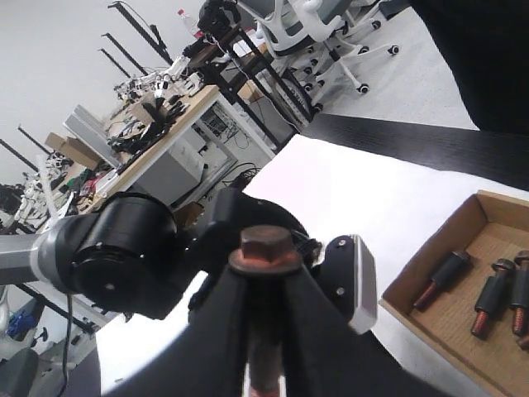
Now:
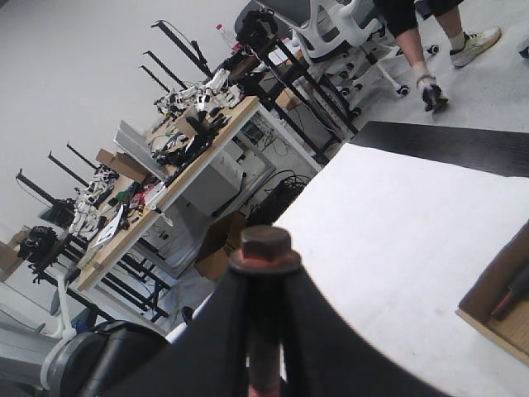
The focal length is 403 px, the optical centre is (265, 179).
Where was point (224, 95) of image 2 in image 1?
[183, 83]
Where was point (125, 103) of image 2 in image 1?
[82, 87]
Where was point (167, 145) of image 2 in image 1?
[123, 131]
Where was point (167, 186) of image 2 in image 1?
[119, 174]
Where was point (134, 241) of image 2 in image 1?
hidden
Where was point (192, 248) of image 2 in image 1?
hidden
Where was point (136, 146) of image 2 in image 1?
[90, 132]
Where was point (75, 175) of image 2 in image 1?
[26, 160]
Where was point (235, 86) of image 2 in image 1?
[195, 74]
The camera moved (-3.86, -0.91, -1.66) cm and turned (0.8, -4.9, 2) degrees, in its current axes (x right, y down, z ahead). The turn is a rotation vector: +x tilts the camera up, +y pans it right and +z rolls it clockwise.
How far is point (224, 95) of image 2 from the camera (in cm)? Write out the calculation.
In image 1: (183, 83)
Lens distortion: small
With the camera's turn undone = (183, 83) rotated by (-0.8, 4.9, -2) degrees = (215, 92)
Parallax in x = 215 - 224 = -9 px, too small to triangulate
Depth: about 214.5 cm
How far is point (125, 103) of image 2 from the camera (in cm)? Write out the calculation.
In image 1: (82, 87)
Lens distortion: small
With the camera's turn undone = (82, 87) rotated by (-0.8, 4.9, -2) degrees = (120, 102)
Parallax in x = 120 - 125 = -5 px, too small to triangulate
Depth: about 461.1 cm
